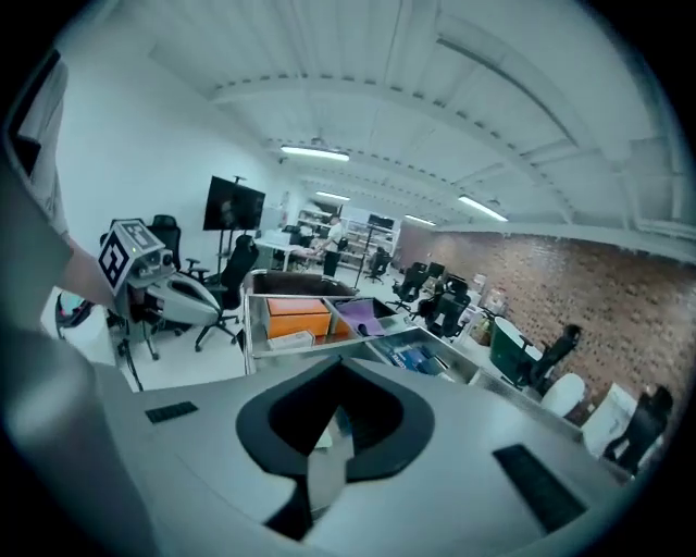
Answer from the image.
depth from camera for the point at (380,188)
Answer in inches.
It's about 149.5 inches away.

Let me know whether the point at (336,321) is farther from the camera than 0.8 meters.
no

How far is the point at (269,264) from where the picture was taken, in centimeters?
321.6 centimeters.

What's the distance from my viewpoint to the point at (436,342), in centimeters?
42.1 centimeters or so.

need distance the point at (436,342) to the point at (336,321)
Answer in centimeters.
I get 29.8 centimeters.

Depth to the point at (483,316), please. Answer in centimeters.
264.2 centimeters or so.

